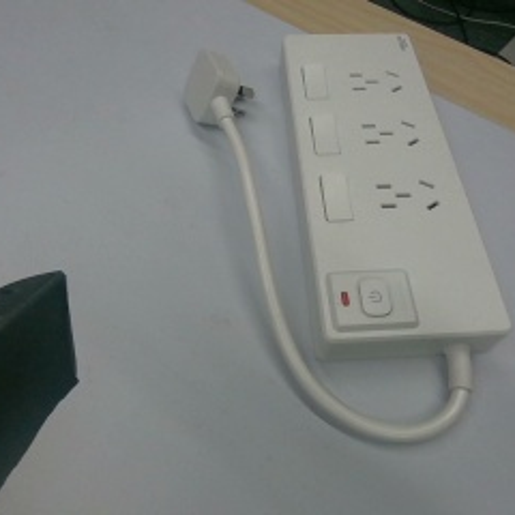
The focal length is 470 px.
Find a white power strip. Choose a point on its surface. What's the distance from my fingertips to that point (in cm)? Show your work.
Where the fingertips would meet: pixel (291, 284), depth ≈ 11.2 cm
White power strip: pixel (408, 297), depth ≈ 20.9 cm
Ahead = object depth - fingertip depth = 20.9 - 11.2 = 9.7 cm
Right of the fingertips ≈ 6.0 cm
Down from the fingertips ≈ 1.2 cm
Distance = √(ahead² + right² + down²) = √(9.7² + 6.0² + 1.2²) = 11.5 cm
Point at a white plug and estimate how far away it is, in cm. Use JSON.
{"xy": [213, 82], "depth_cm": 27.1}
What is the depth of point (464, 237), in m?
0.228
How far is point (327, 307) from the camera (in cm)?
20.8
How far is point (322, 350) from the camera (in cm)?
21.2
